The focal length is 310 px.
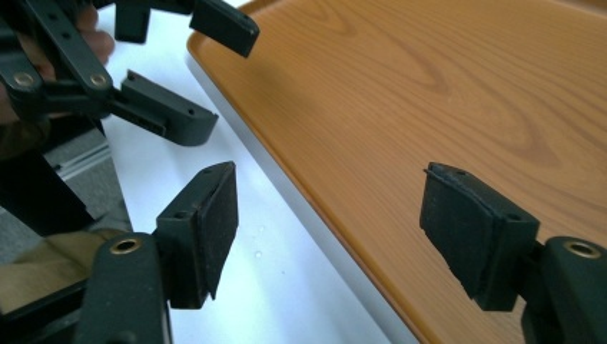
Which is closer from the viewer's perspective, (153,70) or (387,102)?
(387,102)

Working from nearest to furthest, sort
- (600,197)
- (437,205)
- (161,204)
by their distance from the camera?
(437,205) < (600,197) < (161,204)

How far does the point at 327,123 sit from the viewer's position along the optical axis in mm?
210

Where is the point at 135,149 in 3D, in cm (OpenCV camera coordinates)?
(-12.3, -1.6, 22.8)

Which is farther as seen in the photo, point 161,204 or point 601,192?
point 161,204

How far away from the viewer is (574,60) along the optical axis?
0.669 ft

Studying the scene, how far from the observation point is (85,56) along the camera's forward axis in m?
0.130

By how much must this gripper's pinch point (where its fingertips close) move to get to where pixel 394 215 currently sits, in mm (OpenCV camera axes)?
(39, 17, 51)

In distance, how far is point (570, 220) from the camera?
0.480ft

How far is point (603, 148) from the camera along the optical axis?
164 millimetres

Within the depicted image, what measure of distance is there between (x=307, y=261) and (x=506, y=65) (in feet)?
0.624

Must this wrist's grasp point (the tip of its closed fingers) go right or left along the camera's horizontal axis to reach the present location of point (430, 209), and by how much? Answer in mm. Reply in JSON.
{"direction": "right", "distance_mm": 31}

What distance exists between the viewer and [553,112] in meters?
0.183

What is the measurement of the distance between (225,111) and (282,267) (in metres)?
0.130

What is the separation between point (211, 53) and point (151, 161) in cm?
12.2

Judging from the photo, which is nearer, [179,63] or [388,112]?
[388,112]

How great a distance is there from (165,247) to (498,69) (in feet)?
0.770

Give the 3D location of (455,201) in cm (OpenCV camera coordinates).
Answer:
(4.1, 0.8, 8.4)

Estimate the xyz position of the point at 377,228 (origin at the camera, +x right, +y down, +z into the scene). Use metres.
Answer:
(0.038, 0.029, 0.161)

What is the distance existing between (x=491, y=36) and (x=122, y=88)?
25.1 centimetres

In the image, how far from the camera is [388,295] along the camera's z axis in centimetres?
13.1

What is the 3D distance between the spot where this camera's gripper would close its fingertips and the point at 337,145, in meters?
0.090

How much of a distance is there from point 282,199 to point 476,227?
0.121m

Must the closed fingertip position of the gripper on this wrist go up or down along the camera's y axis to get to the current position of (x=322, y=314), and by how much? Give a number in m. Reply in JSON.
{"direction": "down", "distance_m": 0.059}

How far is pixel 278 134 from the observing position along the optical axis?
212 mm

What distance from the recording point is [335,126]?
0.681 feet

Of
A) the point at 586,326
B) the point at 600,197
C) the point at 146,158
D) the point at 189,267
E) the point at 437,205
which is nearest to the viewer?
the point at 586,326
